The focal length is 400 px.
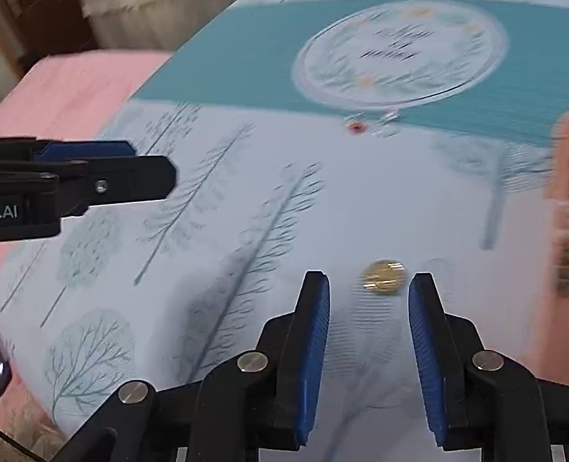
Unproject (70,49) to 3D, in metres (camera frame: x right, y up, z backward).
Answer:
(-1.819, 1.365, -2.651)

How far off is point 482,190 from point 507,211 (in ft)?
0.072

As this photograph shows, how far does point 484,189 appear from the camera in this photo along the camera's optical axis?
0.707 ft

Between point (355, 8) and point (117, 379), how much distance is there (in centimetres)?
45.3

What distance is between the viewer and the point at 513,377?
6.7cm

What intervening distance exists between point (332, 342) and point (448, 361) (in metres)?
0.127

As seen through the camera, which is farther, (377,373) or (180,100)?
(180,100)

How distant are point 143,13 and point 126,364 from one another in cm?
187.4

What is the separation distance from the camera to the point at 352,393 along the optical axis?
181 mm

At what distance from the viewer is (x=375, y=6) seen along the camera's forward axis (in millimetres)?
406

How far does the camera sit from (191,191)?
0.315 meters

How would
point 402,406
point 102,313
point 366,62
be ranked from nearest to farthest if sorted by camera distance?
1. point 402,406
2. point 102,313
3. point 366,62

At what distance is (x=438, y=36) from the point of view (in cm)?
32.7

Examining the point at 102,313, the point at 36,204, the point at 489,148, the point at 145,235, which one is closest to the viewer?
the point at 36,204

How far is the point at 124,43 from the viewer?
6.409ft

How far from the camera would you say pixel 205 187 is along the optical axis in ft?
1.022

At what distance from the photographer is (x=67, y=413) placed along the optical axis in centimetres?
23.5

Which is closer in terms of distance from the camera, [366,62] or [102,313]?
[102,313]

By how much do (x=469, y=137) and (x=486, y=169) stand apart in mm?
32

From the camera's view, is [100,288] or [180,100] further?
[180,100]

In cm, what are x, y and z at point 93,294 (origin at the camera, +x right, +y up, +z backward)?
(-15.5, -5.3, -29.1)

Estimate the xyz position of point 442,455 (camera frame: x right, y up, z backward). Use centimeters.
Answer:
(6.4, -10.2, -14.7)

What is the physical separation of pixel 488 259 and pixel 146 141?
34.3cm
